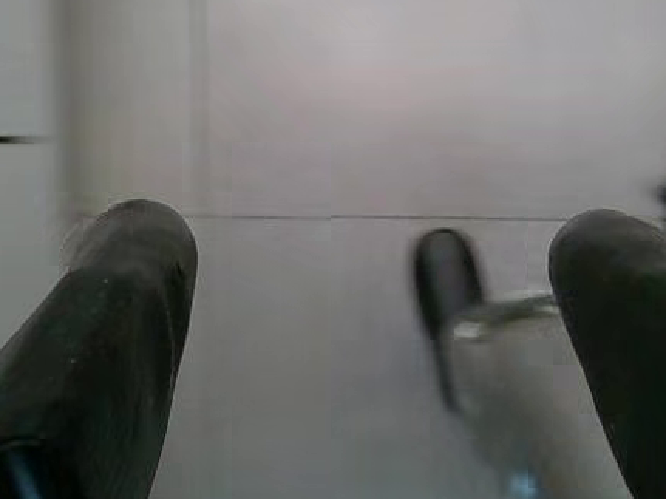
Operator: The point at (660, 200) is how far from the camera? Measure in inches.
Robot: The camera is 24.6in from the point at (660, 200).
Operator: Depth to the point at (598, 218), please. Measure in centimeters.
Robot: Roughly 10.2cm.
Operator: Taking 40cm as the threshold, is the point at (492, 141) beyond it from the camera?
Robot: yes
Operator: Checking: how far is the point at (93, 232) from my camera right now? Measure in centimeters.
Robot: Around 9.4cm.
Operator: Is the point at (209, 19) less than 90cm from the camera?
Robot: yes
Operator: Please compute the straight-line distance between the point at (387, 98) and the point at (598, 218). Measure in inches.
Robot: approx 20.9in
